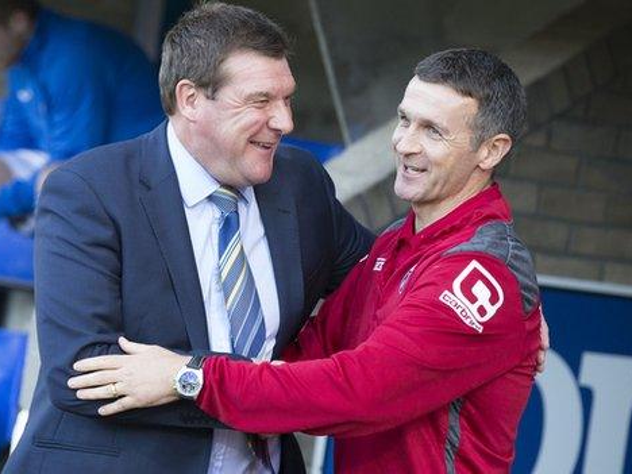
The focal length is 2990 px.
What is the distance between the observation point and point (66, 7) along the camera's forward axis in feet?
51.9

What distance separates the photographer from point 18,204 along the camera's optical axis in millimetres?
12501

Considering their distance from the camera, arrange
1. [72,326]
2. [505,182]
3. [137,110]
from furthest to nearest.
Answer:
[137,110] → [505,182] → [72,326]

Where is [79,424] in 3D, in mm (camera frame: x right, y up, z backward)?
(-445, -353, -5611)

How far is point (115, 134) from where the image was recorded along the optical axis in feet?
40.4

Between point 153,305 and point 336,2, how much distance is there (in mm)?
5625

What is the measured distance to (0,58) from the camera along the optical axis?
12.8 meters

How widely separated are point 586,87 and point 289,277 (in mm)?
4129

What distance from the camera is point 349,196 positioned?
9.23 meters

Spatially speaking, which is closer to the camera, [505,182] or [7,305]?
[505,182]

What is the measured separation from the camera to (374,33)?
36.3 ft

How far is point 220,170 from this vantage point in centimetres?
585

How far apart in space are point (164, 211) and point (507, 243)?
660 millimetres

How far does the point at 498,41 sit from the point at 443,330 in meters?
6.04

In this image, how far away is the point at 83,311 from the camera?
545 centimetres

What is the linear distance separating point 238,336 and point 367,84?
5.34 metres

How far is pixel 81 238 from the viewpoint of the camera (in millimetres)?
5509

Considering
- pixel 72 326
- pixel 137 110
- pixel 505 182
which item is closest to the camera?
pixel 72 326

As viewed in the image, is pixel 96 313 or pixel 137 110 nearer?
pixel 96 313

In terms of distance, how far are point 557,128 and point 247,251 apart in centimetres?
416

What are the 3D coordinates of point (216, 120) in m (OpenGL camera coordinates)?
(-0.19, 0.22, -5.77)

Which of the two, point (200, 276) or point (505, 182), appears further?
point (505, 182)

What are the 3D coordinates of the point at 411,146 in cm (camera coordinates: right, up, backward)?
(18, 17, -577)
